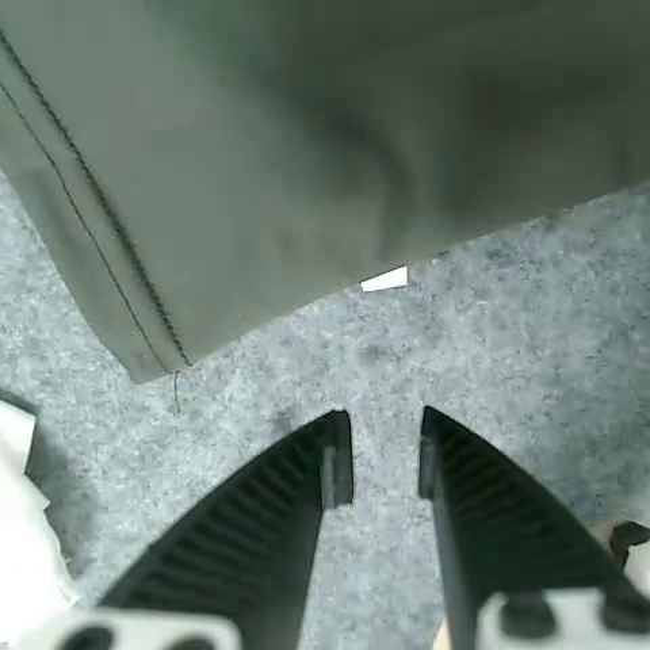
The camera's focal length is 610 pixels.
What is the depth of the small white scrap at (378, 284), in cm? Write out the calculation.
True span ≈ 1.5 cm
Edges: (361, 290), (408, 275)
Span in the image = √((408 - 361)² + (290 - 275)²) = 49 px
Distance = focal length × true span / span in the image = 610 × 1.5 / 49 = 18.7 cm
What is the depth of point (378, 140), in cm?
16.9
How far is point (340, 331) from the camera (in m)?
0.194
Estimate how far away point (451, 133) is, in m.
0.169
